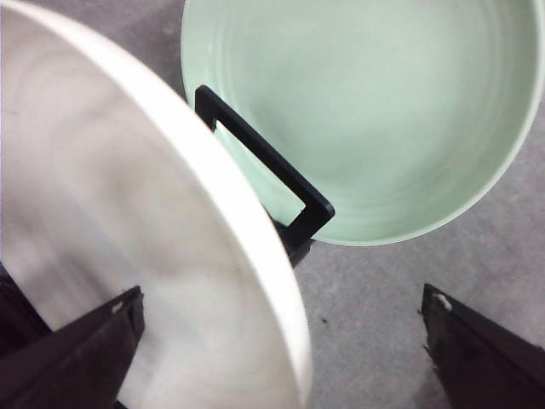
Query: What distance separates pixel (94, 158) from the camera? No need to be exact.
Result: Depth: 16 centimeters.
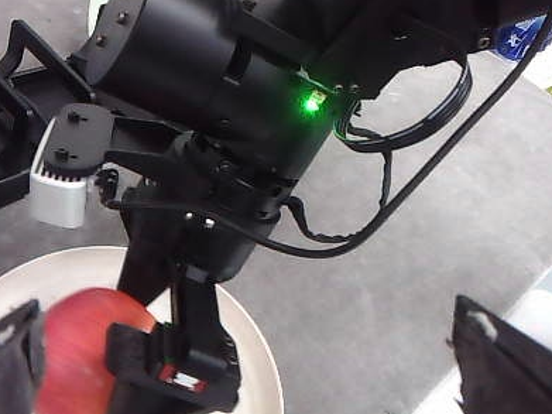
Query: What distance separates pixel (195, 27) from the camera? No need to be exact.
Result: Depth: 23 centimeters.
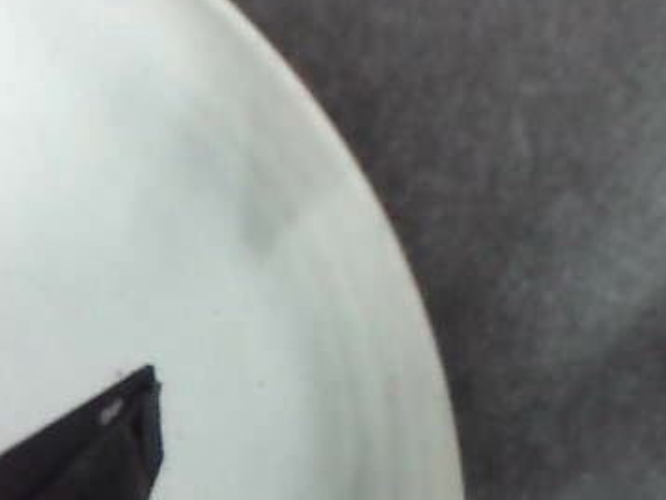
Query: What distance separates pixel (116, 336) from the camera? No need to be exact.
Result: Depth: 16 centimeters.
